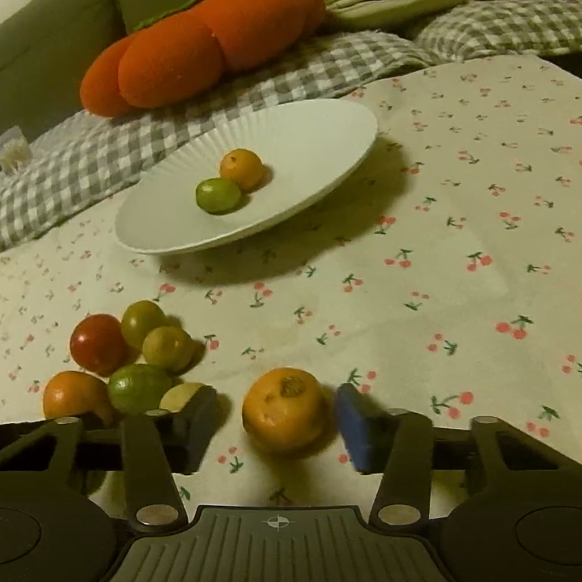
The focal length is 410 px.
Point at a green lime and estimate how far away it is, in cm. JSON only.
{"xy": [218, 195], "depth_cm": 30.8}
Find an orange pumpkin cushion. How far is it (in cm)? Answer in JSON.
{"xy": [190, 51], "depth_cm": 38.7}
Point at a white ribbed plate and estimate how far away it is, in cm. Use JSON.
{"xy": [323, 133], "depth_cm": 31.6}
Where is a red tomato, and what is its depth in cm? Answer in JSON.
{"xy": [97, 343], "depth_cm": 22.8}
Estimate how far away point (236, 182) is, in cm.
32.0
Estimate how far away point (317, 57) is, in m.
0.431
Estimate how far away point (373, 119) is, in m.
0.266
